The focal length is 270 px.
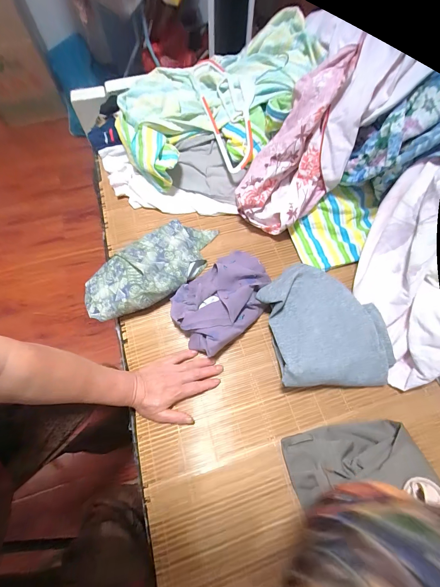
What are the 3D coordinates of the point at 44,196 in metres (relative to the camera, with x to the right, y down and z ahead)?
(-0.872, -0.481, 1.320)

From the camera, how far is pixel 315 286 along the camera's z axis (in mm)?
528

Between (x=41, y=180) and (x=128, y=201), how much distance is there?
1.11 meters

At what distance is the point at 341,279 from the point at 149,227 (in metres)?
0.46

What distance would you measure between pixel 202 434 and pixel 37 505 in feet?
2.18

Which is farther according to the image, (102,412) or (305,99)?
(305,99)

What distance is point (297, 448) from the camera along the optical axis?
0.43 metres

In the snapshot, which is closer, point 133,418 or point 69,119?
point 133,418

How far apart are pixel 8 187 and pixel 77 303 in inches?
38.83

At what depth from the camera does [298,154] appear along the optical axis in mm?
552

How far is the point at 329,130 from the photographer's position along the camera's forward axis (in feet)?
1.73

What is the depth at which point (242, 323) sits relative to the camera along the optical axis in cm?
50.1

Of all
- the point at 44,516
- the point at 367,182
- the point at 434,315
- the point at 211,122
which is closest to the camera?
the point at 434,315

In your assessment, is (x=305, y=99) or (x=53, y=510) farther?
(x=53, y=510)

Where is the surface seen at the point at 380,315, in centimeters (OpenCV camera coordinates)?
(31.2, 4.2, 51.5)

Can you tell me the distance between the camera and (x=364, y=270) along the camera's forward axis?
54.6 cm

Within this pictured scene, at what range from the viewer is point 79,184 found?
1256mm

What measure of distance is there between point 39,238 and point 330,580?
1.41m

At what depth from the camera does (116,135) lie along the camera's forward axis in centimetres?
72.1

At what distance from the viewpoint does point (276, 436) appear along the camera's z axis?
45.3 cm

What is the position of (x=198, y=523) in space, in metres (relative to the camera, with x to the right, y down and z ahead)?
(-0.033, 0.347, 0.402)

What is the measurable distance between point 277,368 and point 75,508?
2.430 feet

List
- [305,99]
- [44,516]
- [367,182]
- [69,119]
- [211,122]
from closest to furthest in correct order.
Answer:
1. [305,99]
2. [367,182]
3. [211,122]
4. [44,516]
5. [69,119]
